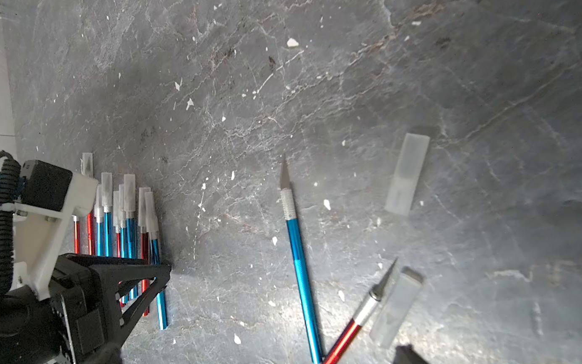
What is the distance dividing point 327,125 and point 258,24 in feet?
0.298

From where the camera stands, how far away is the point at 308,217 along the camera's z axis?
0.199 m

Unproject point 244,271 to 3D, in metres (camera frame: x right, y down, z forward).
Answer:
(-0.040, 0.071, 0.232)

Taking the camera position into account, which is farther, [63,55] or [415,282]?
[63,55]

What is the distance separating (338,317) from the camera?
19.1 centimetres

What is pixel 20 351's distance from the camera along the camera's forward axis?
0.168 meters

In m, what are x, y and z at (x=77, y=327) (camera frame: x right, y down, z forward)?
(-0.150, 0.095, 0.178)

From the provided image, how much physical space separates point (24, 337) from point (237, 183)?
182 millimetres

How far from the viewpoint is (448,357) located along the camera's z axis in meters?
0.160

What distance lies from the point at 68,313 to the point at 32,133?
492mm

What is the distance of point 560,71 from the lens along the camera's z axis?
13.6 centimetres

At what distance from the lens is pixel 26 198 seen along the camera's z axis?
17.0 centimetres

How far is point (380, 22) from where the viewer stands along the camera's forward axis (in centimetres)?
17.0

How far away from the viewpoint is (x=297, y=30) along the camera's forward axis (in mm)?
197

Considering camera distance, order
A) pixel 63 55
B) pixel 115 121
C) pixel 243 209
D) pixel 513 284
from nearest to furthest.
pixel 513 284
pixel 243 209
pixel 115 121
pixel 63 55

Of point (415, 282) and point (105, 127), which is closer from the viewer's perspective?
point (415, 282)

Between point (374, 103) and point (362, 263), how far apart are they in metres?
0.091

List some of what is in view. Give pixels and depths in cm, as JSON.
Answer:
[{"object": "uncapped blue knife", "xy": [302, 276], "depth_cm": 19.7}, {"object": "uncapped red knife", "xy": [330, 363], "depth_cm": 18.9}]
